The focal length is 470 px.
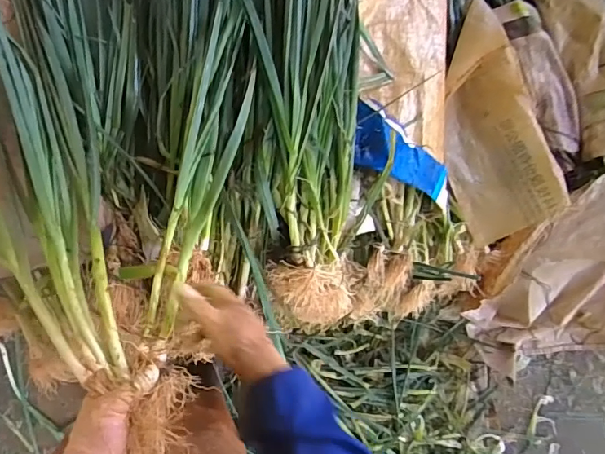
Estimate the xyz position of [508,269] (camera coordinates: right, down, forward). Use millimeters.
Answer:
(415, 91, 1013)

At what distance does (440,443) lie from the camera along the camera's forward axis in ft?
4.30

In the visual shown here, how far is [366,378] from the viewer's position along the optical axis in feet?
4.17

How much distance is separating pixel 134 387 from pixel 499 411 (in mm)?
1216

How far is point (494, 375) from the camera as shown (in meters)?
1.30

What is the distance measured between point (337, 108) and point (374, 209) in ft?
0.63

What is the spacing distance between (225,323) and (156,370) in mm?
84

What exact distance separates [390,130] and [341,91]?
9.8 cm

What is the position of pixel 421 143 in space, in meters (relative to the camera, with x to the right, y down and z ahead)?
(0.191, -0.135, 0.823)

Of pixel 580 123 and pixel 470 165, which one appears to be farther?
pixel 580 123

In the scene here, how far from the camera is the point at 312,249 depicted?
719 millimetres

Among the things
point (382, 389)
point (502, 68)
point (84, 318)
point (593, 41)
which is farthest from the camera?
point (382, 389)

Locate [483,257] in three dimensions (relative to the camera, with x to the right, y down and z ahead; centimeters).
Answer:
(37.0, 6.7, 102.7)

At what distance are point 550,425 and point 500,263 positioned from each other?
2.302 ft

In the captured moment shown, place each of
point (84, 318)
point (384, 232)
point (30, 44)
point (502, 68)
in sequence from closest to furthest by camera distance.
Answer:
1. point (84, 318)
2. point (30, 44)
3. point (384, 232)
4. point (502, 68)

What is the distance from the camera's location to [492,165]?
989mm

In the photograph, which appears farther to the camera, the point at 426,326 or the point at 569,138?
the point at 426,326

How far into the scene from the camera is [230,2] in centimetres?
69.0

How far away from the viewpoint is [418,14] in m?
0.87

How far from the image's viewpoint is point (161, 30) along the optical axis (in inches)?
26.75

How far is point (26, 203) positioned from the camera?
1.877 feet

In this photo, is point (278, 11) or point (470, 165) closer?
point (278, 11)

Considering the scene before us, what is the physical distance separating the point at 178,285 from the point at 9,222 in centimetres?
23.1
